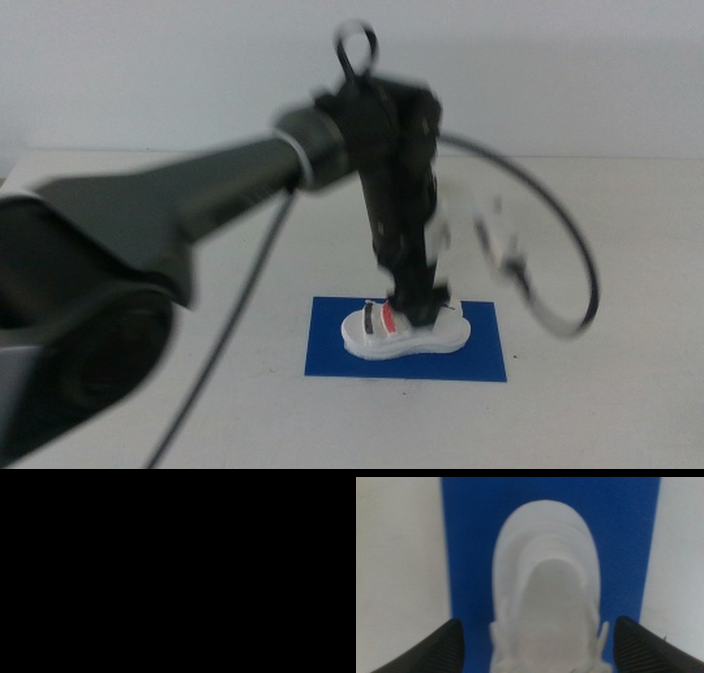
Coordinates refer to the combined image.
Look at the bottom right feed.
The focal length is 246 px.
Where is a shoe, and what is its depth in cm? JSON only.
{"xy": [546, 586], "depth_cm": 13.3}
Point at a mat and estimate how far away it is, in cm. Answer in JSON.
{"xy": [471, 542], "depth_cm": 13.2}
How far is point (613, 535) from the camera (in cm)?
12.9
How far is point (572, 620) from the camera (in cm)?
13.7
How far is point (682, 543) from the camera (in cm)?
13.0
